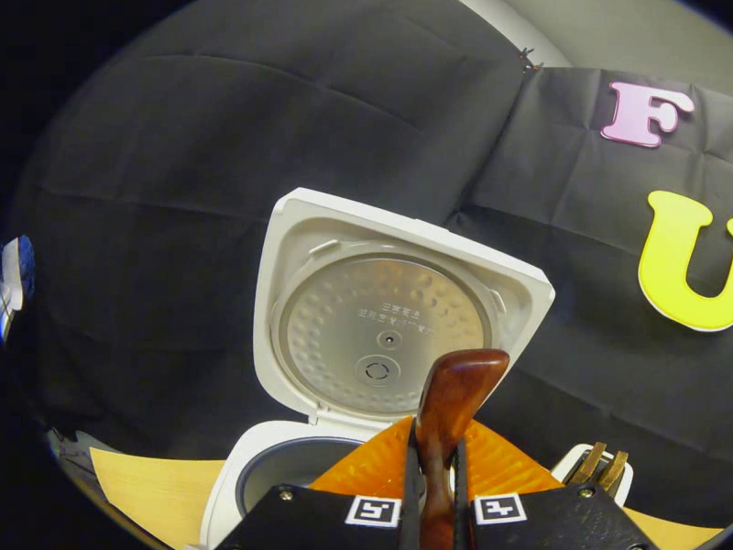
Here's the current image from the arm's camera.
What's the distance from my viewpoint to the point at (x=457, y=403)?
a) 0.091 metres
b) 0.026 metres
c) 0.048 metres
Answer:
a
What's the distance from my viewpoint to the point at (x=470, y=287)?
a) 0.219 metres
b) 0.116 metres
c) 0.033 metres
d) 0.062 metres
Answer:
a
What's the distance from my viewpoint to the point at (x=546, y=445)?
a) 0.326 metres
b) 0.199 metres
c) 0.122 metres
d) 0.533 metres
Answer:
d
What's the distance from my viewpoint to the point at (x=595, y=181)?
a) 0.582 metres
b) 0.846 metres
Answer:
a
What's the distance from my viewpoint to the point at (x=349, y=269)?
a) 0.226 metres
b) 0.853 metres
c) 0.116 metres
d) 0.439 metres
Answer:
a
